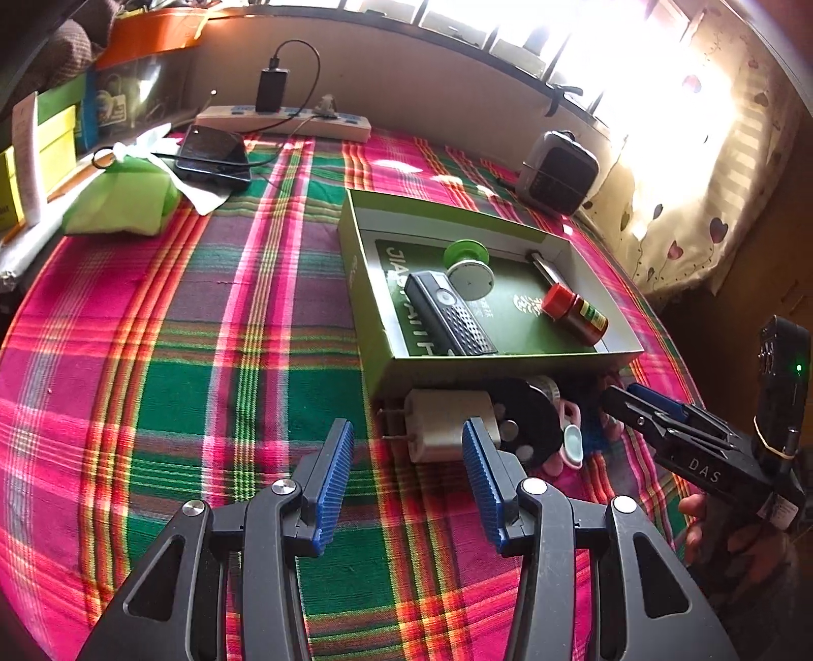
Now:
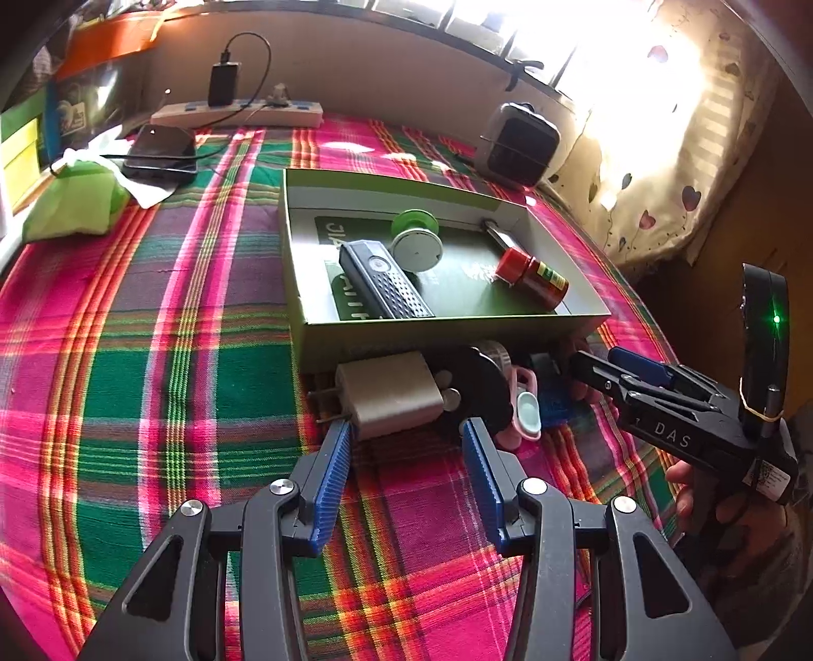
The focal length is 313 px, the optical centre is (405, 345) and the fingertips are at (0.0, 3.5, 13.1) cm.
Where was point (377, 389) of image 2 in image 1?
[448, 420]
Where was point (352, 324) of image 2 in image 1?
[431, 359]
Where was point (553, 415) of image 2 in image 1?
[590, 444]
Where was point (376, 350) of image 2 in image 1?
[447, 382]
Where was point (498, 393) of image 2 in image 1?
[549, 424]
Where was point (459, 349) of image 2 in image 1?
[516, 382]
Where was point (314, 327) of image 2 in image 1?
[400, 361]
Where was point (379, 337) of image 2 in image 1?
[451, 370]
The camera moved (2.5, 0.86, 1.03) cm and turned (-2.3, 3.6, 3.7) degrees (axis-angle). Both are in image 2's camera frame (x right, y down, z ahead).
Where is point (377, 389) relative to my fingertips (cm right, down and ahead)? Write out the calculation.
In image 1: (448, 420)
Lens distortion: small
Corrected for the turn = (448, 420) rotated by (2.3, -3.6, -3.7) degrees = (432, 404)
Disparity in x = 432 - 377 = 55 px
Pixels from centre = 432 - 405 = 27 px
Depth = (focal length * move right - pixels from centre * move ahead) / disparity = (313 * 2.5 - 27 * 1.03) / 55 = (782.5 - 27.81) / 55 = 754.69 / 55 = 13.7 cm
Right of the camera = (x - centre x) * depth / focal length = (377 - 405) * 13.7 / 313 = -1.2 cm
Down from the camera = (y - centre y) * depth / focal length = (389 - 345) * 13.7 / 313 = 1.9 cm
From the fingertips = (right, down, depth) - fingertips = (-1.2, 1.9, 13.7) - (0.0, 3.5, 13.1) = (-1.2, -1.6, 0.6) cm
Is that point where the fingertips would close? maybe
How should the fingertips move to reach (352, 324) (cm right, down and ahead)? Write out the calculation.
In image 1: (431, 359)
Lens distortion: small
Corrected for the turn = (431, 359) rotated by (2.3, -3.6, -3.7) degrees = (412, 345)
Disparity in x = 412 - 352 = 60 px
Pixels from centre = 412 - 405 = 7 px
Depth = (focal length * move right - pixels from centre * move ahead) / disparity = (313 * 2.5 - 7 * 1.03) / 60 = (782.5 - 7.21) / 60 = 775.29 / 60 = 12.9 cm
Right of the camera = (x - centre x) * depth / focal length = (352 - 405) * 12.9 / 313 = -2.2 cm
Down from the camera = (y - centre y) * depth / focal length = (324 - 345) * 12.9 / 313 = -0.9 cm
From the fingertips = (right, down, depth) - fingertips = (-2.2, -0.9, 12.9) - (0.0, 3.5, 13.1) = (-2.2, -4.4, -0.2) cm
Is that point where the fingertips would close? no
